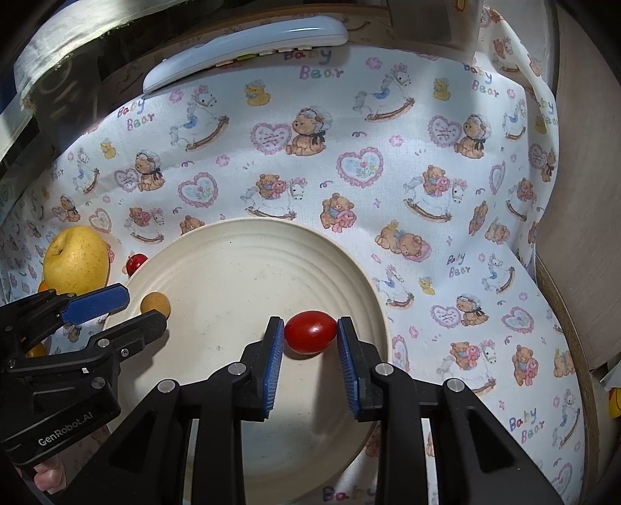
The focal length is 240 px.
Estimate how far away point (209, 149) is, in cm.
14.9
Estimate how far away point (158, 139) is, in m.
0.13
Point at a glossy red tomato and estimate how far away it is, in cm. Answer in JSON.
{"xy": [311, 331], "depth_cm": 11.9}
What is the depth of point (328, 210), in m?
0.20
